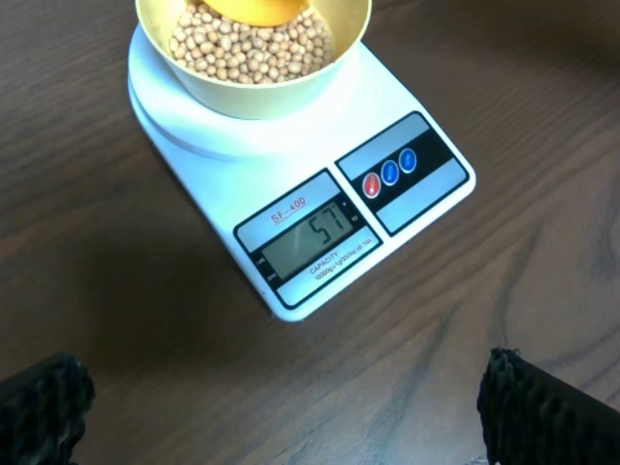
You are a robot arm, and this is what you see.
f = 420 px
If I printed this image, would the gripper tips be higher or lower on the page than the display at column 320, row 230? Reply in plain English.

The gripper tips are lower in the image.

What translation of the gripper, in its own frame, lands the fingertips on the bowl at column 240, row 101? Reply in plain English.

2.3 centimeters to the left, 3.9 centimeters up and 14.3 centimeters forward in the hand's frame.

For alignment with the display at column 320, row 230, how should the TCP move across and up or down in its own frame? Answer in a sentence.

To line the gripper up with the display at column 320, row 230 in its own frame, it should move 1.9 centimeters to the right and 3.2 centimeters down.

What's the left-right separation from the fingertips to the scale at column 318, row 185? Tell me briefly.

1.8 centimeters to the right or so.

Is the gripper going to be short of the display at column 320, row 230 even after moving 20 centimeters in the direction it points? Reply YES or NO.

NO.

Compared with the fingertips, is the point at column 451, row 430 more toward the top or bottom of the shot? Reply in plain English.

The point at column 451, row 430 is nearer the bottom of the shot than the fingertips.

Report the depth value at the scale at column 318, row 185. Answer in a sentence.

It's about 24.5 centimeters away.

